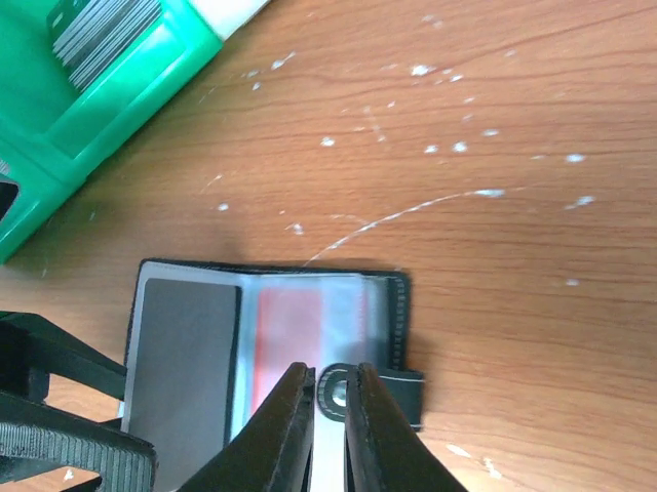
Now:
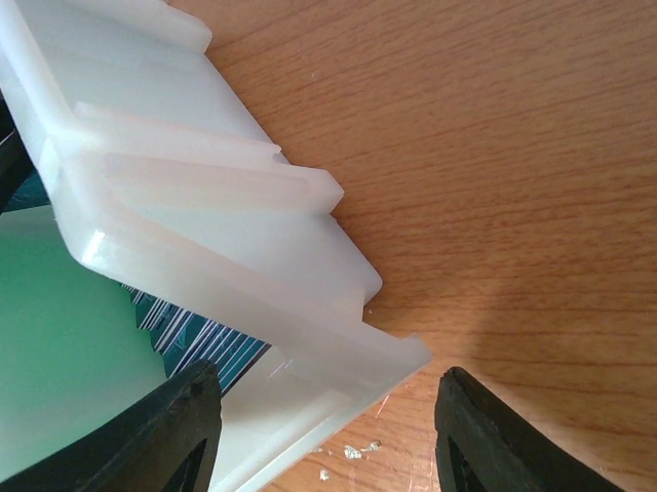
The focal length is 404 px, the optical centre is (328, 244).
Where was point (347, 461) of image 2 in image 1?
[274, 71]
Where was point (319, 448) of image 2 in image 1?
[256, 73]
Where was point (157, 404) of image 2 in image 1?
on the gripper
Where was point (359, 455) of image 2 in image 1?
[282, 64]
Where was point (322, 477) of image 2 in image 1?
[255, 88]
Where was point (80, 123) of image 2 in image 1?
out of view
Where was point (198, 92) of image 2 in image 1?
out of view
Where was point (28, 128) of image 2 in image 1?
out of view
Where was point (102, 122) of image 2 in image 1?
out of view
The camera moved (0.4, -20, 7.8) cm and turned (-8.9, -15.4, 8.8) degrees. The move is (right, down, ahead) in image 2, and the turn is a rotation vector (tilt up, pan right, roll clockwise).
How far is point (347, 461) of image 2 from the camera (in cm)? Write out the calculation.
Same point in image 1: (274, 71)
Lens distortion: small
With the camera's turn undone = (274, 71) rotated by (8.9, 15.4, -8.8) degrees = (350, -4)
Parallax in y = -4 - 461 = -465 px
Pixels from centre = -4 - 244 = -248 px
Depth = (focal length * move down - pixels from centre * move ahead) / parallax = (404 * (-20) - (-248) * 7.8) / (-465) = (-8080 - (-1934.4)) / (-465) = -6145.6 / (-465) = 13.2 cm
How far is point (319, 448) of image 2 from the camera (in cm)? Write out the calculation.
Same point in image 1: (256, 73)
Lens distortion: small
With the camera's turn undone = (256, 73) rotated by (8.9, 15.4, -8.8) degrees = (332, 4)
Parallax in y = 4 - 448 = -444 px
Pixels from centre = 4 - 244 = -240 px
Depth = (focal length * move down - pixels from centre * move ahead) / parallax = (404 * (-20) - (-240) * 7.8) / (-444) = (-8080 - (-1872)) / (-444) = -6208 / (-444) = 14.0 cm
